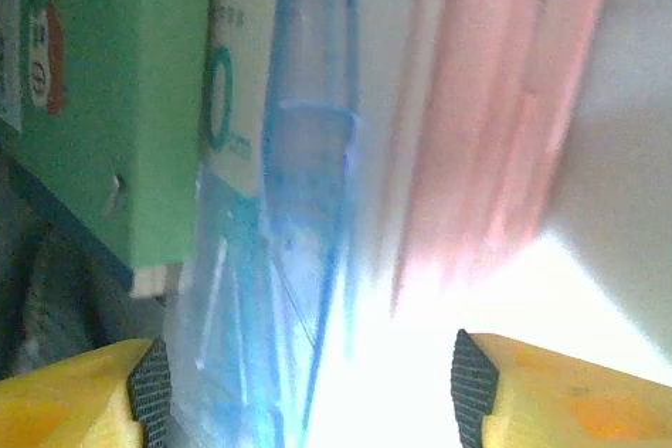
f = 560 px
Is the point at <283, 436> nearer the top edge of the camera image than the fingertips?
No.

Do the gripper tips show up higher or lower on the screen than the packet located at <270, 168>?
Lower.

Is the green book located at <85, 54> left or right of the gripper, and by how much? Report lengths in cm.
Left by 5.7 centimeters.

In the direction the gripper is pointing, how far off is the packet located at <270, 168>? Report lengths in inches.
1.5 inches.

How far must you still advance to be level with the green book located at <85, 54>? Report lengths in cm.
7.3 centimeters.

